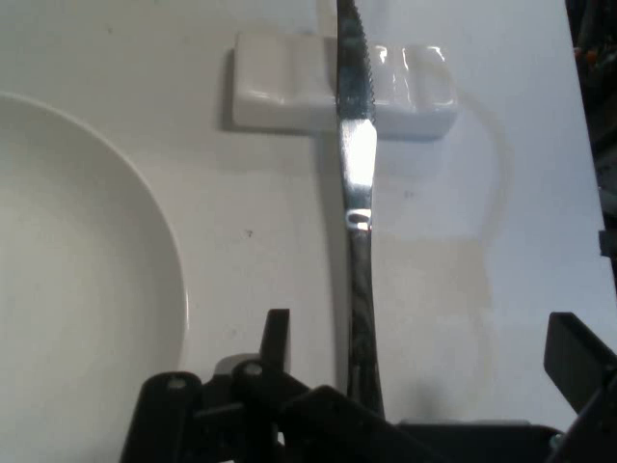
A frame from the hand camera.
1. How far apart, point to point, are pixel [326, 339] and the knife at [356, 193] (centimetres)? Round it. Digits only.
7
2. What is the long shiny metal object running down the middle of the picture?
It is a silver table knife with a serrated blade.
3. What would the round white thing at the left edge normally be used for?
It is a plate, normally used for serving and eating food.
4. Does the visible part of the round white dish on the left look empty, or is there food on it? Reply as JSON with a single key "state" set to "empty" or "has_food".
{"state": "empty"}
